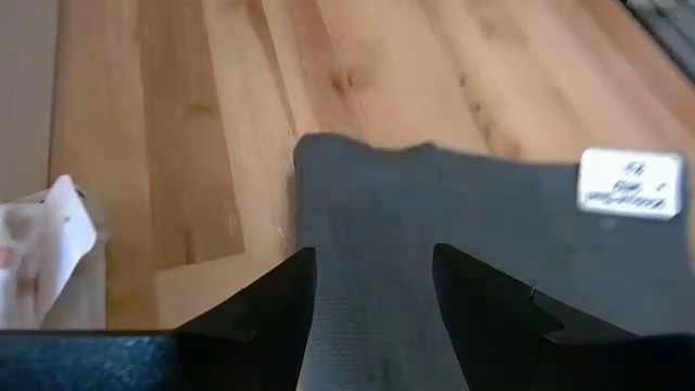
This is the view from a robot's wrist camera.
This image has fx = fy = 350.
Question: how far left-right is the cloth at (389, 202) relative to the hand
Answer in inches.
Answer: Right: 0.5 inches.

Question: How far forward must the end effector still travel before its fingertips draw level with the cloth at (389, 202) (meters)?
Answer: 0.092 meters.

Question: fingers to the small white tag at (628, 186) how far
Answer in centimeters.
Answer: 21.5 centimeters.

